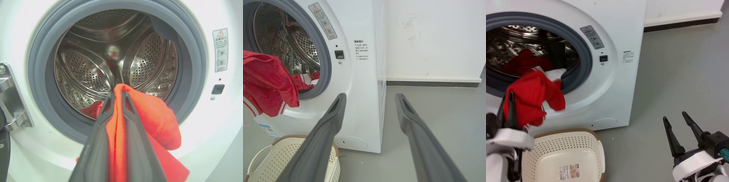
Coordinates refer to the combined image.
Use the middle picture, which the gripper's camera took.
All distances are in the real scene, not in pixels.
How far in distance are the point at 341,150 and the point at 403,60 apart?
2.306ft

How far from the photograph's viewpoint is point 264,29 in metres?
0.51

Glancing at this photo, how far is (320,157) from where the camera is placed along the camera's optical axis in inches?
2.46

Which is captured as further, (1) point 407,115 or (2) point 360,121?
(2) point 360,121

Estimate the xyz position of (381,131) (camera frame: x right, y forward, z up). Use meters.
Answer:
(0.072, 0.532, -0.172)

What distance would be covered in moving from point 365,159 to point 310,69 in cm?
59.3

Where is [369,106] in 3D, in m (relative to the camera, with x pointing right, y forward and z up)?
(0.015, 0.393, -0.049)

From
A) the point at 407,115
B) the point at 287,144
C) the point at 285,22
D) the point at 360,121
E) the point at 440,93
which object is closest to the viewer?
the point at 407,115

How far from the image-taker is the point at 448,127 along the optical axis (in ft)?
2.12

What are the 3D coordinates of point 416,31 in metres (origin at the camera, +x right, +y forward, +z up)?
(0.325, 0.759, 0.376)

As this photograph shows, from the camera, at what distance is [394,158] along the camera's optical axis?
21.94 inches

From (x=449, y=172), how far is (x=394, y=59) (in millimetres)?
903

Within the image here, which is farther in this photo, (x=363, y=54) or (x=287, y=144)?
(x=287, y=144)

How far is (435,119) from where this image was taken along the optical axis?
0.70 metres

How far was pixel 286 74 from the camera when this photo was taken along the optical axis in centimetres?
33.4

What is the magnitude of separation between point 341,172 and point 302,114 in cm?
30.3

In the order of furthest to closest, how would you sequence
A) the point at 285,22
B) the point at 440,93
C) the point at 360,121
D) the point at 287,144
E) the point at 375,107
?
1. the point at 440,93
2. the point at 285,22
3. the point at 287,144
4. the point at 360,121
5. the point at 375,107

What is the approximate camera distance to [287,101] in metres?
0.36

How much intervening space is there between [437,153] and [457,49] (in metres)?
0.95

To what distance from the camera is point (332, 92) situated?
411mm

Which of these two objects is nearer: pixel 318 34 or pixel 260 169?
pixel 318 34

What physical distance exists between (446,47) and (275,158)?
1091 mm

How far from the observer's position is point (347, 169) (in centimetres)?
54.4
